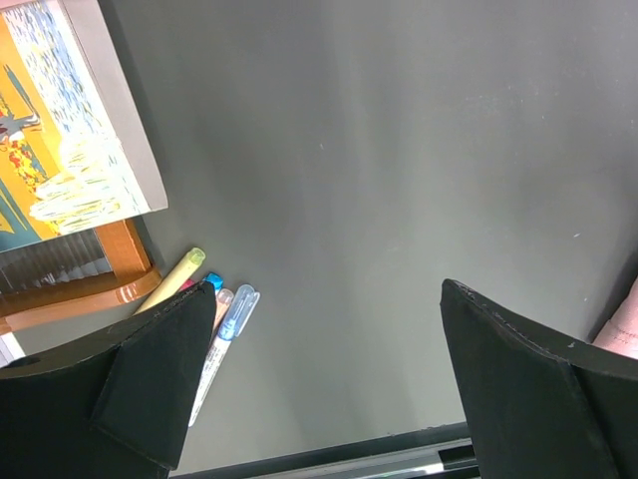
L/R offset to the pink cloth at (619,334) from the tips (inches)? Roughly is fine. Answer in JSON. Use signs: + is right. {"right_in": 8}
camera to the pink cloth at (619,334) distance pls
In inches, please. Roughly is fine. Answer in JSON. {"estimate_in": 11}
